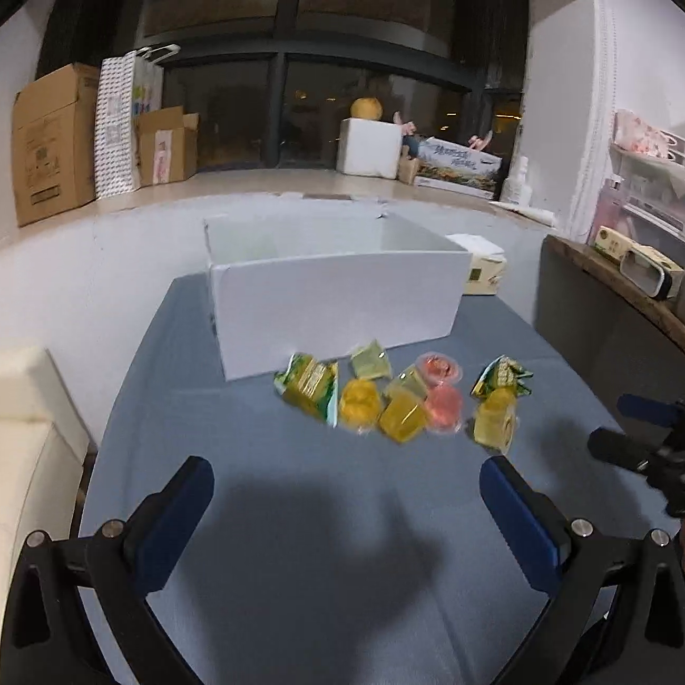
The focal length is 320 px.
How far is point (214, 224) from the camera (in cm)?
37.7
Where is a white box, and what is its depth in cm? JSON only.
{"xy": [321, 286], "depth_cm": 27.9}
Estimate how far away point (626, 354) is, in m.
0.852
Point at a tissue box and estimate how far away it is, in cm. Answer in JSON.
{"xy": [487, 270], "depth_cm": 49.4}
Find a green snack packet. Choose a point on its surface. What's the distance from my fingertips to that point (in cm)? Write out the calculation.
Where the fingertips would meet: pixel (348, 449), depth ≈ 13.1 cm
Green snack packet: pixel (309, 383), depth ≈ 27.1 cm
Forward = object depth − fingertip depth = 27.1 − 13.1 = 14.0 cm
Right of the fingertips ≈ -3.3 cm
Down from the fingertips ≈ -1.9 cm
Straight-line distance = √(forward² + right² + down²) = √(14.0² + (-3.3)² + (-1.9)²) = 14.5 cm
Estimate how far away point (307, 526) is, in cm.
19.8
